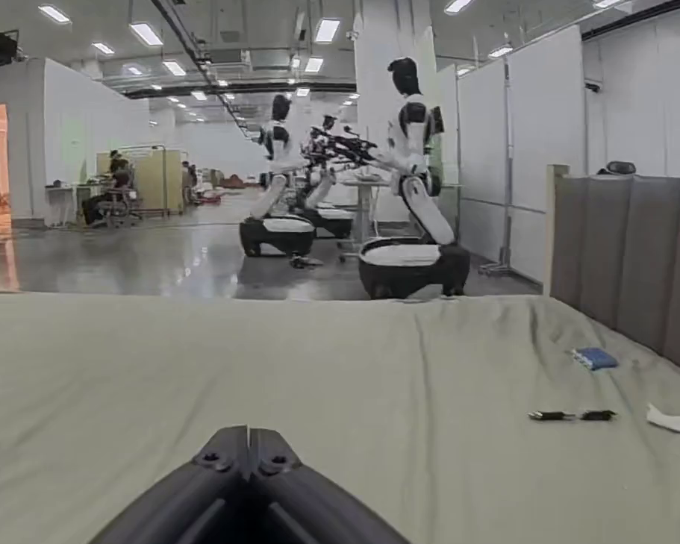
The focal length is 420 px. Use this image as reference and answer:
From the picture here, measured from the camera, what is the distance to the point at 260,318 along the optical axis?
3.192 feet

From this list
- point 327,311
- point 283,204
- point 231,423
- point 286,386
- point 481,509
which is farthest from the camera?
point 283,204

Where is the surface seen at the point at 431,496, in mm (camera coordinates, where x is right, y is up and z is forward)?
(108, -239, 419)

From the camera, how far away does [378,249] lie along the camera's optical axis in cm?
278.5

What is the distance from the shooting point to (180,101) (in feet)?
23.88

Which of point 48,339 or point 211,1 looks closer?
point 48,339

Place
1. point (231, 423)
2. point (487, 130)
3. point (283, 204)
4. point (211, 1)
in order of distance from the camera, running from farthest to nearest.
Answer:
point (211, 1) → point (283, 204) → point (487, 130) → point (231, 423)

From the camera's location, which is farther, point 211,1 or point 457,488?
point 211,1

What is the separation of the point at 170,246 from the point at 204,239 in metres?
0.58

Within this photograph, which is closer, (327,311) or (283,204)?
(327,311)

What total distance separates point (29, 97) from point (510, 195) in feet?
24.01

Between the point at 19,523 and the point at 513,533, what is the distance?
0.48m

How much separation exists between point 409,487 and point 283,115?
3966mm

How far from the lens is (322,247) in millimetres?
4779

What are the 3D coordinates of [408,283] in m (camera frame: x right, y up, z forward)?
(0.430, -0.075, 2.643)

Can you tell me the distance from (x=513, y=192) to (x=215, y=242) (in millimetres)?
3409

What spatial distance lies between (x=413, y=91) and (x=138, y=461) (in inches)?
105.49

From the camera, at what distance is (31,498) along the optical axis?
0.32 metres

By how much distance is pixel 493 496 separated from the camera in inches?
16.33

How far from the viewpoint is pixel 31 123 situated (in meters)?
5.57

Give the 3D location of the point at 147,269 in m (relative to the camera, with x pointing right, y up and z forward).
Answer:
(-1.773, 0.020, 3.650)

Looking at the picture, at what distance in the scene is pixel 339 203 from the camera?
5.72 meters

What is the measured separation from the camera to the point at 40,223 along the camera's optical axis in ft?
19.64
